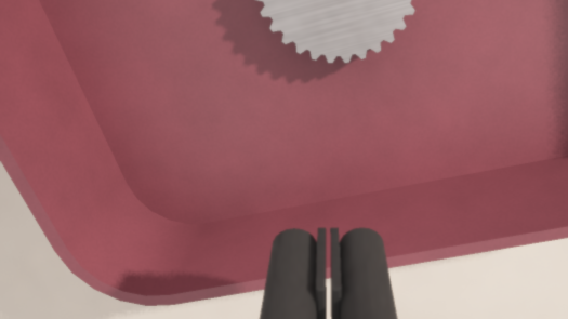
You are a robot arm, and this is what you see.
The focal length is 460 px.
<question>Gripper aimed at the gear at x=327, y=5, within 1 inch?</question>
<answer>No.</answer>
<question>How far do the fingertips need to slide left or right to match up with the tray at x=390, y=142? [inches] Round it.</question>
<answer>Best guess: 1 inch to the right.</answer>
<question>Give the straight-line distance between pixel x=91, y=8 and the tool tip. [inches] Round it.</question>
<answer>About 5 inches straight-line.</answer>
